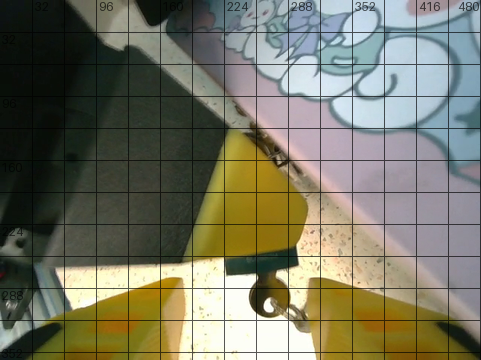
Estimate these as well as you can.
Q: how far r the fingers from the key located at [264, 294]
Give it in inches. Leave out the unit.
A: 0.4
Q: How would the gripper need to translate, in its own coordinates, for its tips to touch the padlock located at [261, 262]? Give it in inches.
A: right by 0.2 / up by 0.4 / forward by 0.1
